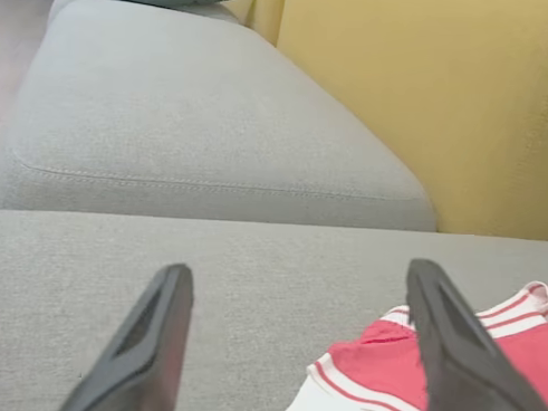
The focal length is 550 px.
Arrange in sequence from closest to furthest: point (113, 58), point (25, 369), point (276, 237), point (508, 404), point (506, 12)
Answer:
point (508, 404), point (25, 369), point (276, 237), point (506, 12), point (113, 58)

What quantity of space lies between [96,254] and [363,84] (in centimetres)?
79.7

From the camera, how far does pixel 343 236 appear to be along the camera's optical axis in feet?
1.56

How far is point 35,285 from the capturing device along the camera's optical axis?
0.33 metres

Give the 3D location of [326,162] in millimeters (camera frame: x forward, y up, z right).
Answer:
(702, 55, 68)

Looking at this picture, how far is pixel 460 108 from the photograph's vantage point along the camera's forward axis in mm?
768

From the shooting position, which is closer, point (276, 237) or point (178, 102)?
point (276, 237)

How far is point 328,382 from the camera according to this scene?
285mm

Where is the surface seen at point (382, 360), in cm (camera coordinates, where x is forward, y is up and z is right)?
(30.0, -8.7, 6.1)

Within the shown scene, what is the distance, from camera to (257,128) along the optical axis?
2.397 ft

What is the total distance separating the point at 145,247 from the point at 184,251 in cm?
2.8

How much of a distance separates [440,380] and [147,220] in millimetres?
381

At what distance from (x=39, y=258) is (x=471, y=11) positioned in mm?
675

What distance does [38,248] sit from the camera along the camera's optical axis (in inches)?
14.49

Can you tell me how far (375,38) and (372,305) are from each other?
775mm

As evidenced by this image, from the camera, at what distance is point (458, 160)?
29.98 inches

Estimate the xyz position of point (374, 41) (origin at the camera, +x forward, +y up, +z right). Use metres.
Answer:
(1.039, 0.309, 0.191)

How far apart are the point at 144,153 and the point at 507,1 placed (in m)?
0.51

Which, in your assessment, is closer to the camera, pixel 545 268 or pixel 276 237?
pixel 276 237

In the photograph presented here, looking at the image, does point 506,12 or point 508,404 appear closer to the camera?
point 508,404

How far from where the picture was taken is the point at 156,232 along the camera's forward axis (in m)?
0.42

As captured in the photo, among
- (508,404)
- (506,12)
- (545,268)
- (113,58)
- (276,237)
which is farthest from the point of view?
(113,58)

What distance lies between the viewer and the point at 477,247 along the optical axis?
0.52 metres
